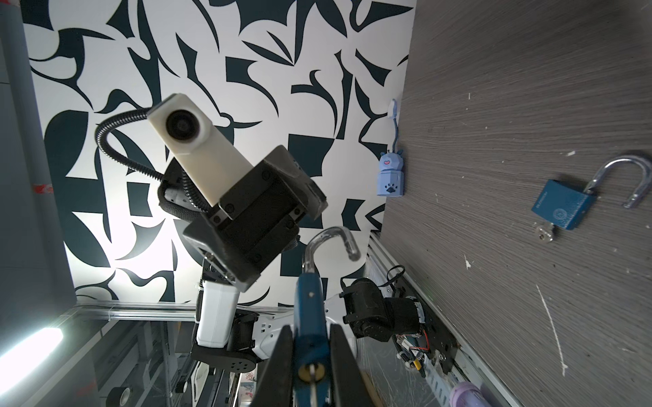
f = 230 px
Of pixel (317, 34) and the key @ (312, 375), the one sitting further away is pixel (317, 34).
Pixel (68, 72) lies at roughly 23 inches from the camera.
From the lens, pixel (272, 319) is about 18 inches away.
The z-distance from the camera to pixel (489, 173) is 12 inches.
